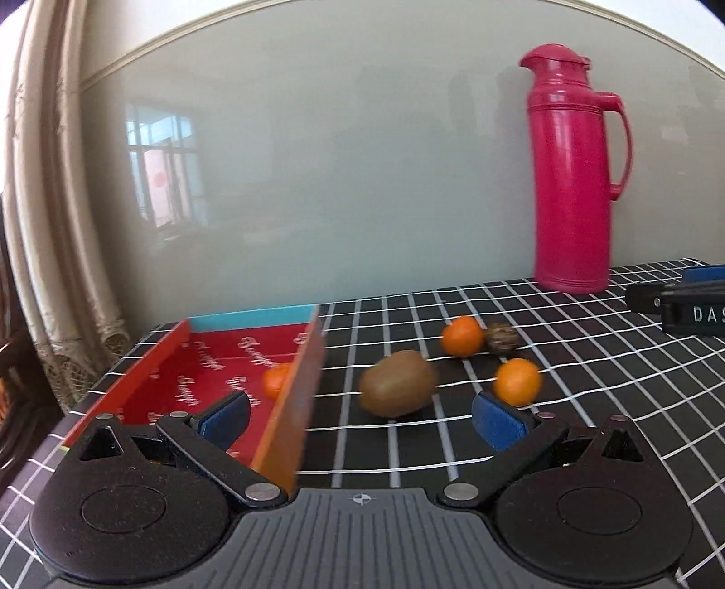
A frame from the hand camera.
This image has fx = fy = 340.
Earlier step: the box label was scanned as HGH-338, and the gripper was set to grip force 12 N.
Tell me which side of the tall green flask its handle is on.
The tall flask is pinkish-red rather than green, and its handle is on the right side.

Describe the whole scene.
A black table surface with a white grid pattern holds an open red box with an orange fruit inside, and a few more round fruits and a brown, wrinkled nut-like item sit out on the table. A tall pinkish-red flask stands at the back right in front of a shiny, pale wall, and a curtain hangs on the left. The gripper's black fingers with blue pads are open in the foreground.

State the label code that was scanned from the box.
The scanned box label code was HGH-338.

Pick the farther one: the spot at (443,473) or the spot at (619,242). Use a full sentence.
Of the spot at (443,473) and the spot at (619,242), the one farther from the camera is the spot at (619,242).

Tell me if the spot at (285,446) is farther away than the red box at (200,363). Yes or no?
no

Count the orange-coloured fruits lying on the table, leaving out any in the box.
There are two orange-coloured fruits on the table outside the box.

